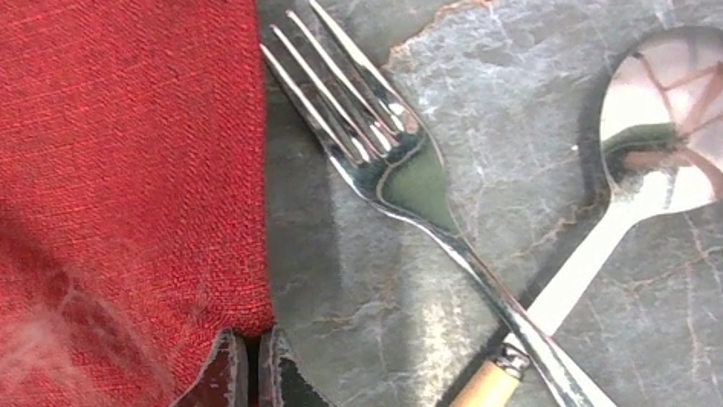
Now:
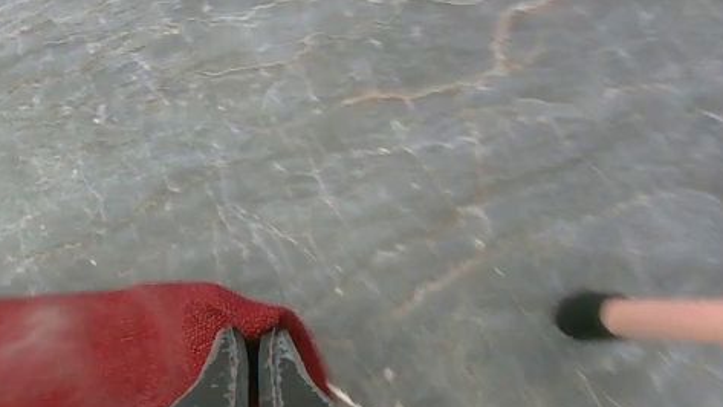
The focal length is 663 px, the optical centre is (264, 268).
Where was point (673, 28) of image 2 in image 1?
out of view
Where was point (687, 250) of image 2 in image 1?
out of view
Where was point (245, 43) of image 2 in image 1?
out of view
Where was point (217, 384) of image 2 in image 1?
on the gripper
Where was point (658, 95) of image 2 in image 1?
out of view
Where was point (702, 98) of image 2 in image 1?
out of view
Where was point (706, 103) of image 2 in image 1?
out of view
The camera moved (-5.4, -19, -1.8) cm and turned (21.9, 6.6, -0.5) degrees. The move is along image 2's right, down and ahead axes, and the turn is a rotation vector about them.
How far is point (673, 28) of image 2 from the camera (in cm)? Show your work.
In image 1: out of view, so can't triangulate
Depth ≈ 31.8 cm
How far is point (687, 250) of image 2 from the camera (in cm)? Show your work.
In image 1: out of view, so can't triangulate
Depth ≈ 27.5 cm
